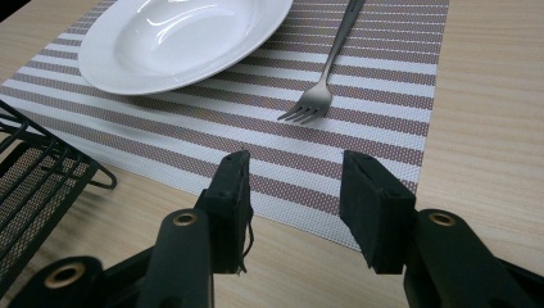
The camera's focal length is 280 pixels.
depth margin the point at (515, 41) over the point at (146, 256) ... 13.4 centimetres
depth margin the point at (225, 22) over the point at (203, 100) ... 5.0 centimetres
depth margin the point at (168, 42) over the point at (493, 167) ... 13.4 centimetres
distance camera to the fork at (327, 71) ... 22.0 centimetres
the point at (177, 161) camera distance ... 20.8 centimetres
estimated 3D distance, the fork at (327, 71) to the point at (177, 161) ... 13.5 centimetres
